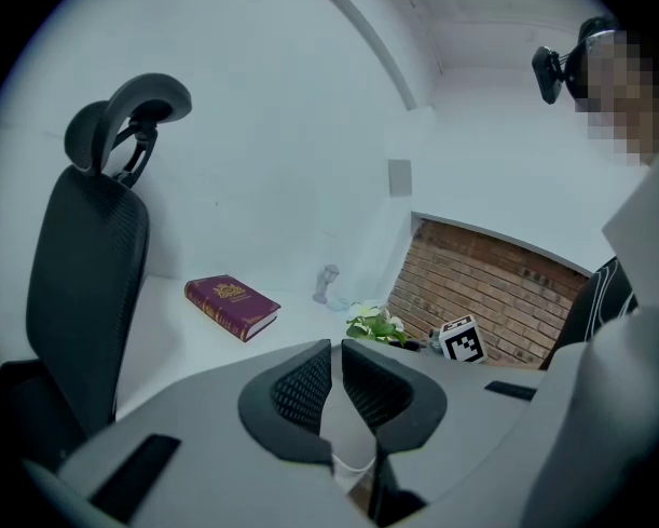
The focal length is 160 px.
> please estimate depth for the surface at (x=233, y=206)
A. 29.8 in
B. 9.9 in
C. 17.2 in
C. 17.2 in
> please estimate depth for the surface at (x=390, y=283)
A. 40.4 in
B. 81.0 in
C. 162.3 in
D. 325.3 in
A. 40.4 in
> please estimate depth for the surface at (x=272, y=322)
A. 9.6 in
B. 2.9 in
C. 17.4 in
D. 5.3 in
C. 17.4 in
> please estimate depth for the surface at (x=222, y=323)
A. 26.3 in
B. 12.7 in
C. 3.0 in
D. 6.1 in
B. 12.7 in
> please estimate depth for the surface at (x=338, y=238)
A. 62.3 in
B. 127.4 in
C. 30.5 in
C. 30.5 in
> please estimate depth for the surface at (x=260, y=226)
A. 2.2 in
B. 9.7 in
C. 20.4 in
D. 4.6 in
C. 20.4 in
